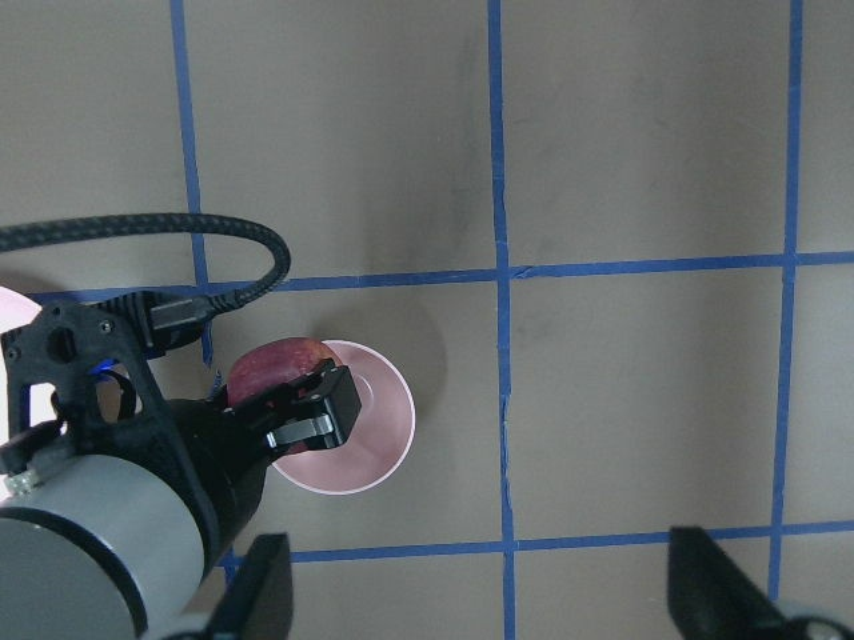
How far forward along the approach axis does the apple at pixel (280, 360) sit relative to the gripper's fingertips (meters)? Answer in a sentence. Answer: The approach-axis offset between the TCP and the apple at pixel (280, 360) is 0.175 meters.
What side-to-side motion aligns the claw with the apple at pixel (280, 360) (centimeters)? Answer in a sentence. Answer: The lateral shift required before the jaws line up with the apple at pixel (280, 360) is 9.2 centimeters left.
